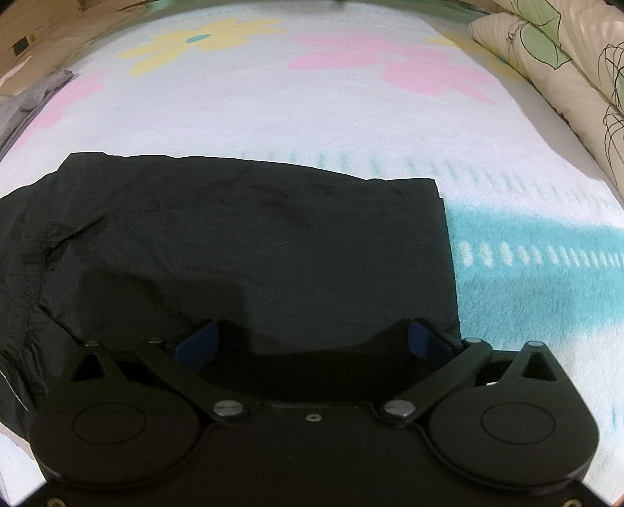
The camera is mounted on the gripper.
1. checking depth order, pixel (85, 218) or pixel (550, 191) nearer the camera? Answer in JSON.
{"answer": "pixel (85, 218)"}
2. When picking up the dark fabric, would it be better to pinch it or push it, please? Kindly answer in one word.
Pinch
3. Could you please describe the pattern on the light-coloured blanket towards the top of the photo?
It has large, soft-edged flowers in pink and yellow on a white background.
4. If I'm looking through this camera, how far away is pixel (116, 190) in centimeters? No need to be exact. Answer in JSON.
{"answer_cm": 18}
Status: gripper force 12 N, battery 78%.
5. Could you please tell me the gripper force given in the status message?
It is 12 N.
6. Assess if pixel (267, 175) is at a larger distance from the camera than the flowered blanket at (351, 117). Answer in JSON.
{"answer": false}
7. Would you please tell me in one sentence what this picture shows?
A black gripper is positioned over a piece of black fabric lying on a colourful blanket, with patterned cushions or bedding at the upper right.
